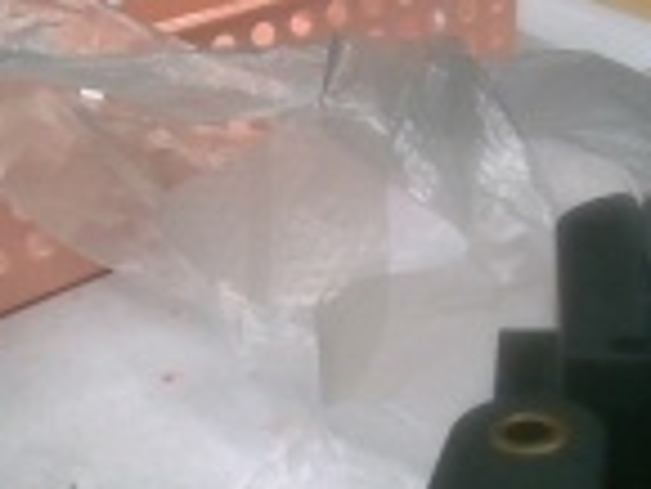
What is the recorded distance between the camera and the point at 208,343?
32.9 centimetres

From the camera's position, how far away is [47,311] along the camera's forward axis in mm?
355

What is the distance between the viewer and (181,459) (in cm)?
28.8

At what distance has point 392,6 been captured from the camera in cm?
37.6

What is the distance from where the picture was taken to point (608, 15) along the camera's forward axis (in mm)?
519

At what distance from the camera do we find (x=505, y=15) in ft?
1.333

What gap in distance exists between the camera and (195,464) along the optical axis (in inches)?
11.27

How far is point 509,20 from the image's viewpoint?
40.9 cm

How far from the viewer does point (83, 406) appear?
31.4 centimetres
